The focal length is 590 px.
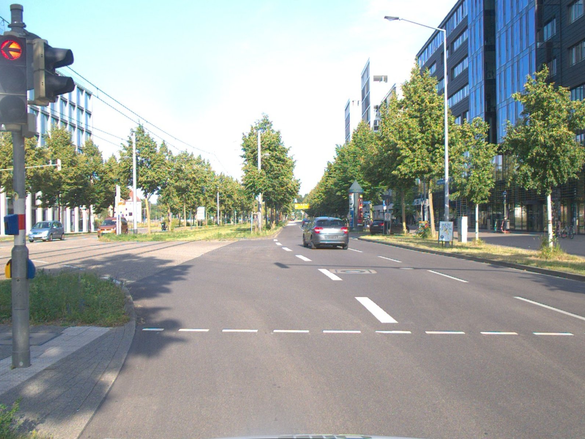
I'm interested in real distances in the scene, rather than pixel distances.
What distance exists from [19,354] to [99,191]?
7469cm

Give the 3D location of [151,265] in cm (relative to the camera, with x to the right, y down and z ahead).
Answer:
(-436, 137, 1833)

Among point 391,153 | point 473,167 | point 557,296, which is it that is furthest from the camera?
point 391,153

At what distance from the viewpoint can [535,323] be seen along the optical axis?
8636 millimetres

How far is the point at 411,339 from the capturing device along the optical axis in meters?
7.50

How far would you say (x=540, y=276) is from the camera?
624 inches

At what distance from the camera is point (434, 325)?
27.6 feet

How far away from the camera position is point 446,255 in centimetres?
2412

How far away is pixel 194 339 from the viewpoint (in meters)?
7.43

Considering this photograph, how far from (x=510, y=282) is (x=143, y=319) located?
9.23 meters

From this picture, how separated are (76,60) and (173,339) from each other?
3350mm

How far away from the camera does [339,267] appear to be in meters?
17.8

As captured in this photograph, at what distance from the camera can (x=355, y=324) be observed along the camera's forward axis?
28.2 ft

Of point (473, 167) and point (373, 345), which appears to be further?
point (473, 167)

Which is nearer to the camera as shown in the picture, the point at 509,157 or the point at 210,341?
the point at 210,341

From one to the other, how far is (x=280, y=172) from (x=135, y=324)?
162 ft

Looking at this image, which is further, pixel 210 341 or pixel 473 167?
pixel 473 167

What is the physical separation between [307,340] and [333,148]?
200ft

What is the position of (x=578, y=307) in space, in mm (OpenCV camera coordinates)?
(4988, 1461, 10289)

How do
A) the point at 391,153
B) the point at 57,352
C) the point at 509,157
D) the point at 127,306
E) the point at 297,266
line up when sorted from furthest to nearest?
the point at 391,153, the point at 509,157, the point at 297,266, the point at 127,306, the point at 57,352

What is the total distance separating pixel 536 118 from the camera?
794 inches

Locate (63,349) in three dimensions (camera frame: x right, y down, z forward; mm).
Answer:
(-2603, 1408, 6707)

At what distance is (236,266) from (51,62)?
12696mm
